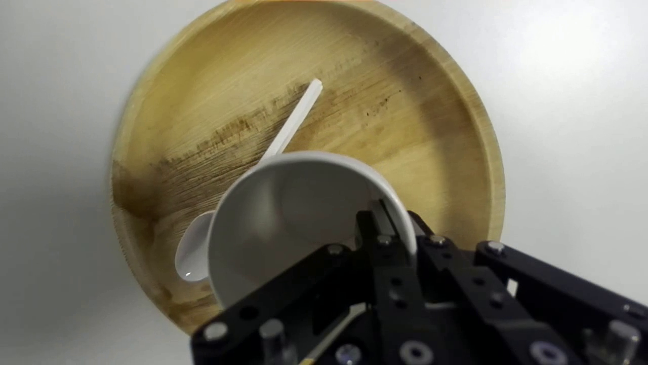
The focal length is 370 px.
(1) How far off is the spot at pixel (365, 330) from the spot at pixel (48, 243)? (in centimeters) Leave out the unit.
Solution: 32.9
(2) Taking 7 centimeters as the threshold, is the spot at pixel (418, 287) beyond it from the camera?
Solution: yes
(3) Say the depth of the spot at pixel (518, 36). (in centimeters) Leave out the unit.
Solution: 25.9
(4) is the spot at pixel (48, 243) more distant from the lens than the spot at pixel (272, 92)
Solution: yes
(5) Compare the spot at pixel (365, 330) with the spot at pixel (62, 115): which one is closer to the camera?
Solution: spot at pixel (365, 330)
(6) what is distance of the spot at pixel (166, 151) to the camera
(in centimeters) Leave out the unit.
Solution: 26.4
